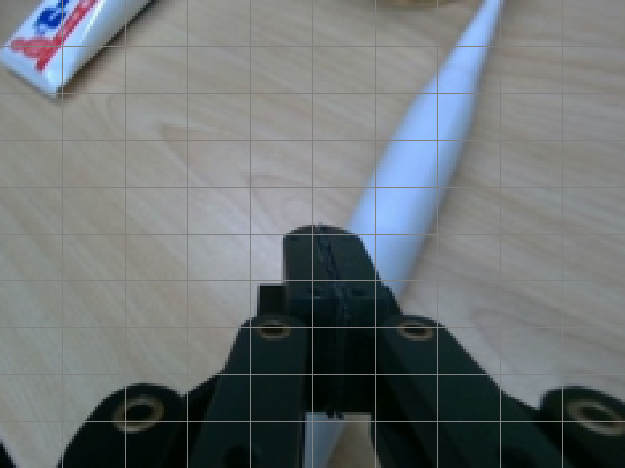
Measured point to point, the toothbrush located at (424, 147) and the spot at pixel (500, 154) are 0.031 meters apart.
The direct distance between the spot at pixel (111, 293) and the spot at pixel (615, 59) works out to 0.218 meters.
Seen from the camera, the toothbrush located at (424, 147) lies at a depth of 0.155 meters.
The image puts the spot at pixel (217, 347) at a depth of 0.145 meters.
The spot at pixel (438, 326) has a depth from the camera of 0.074 meters.
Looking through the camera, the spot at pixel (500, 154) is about 0.163 meters away.
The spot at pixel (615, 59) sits 0.175 meters from the camera.
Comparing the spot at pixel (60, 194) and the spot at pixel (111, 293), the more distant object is the spot at pixel (60, 194).
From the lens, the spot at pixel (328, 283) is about 0.082 meters away.
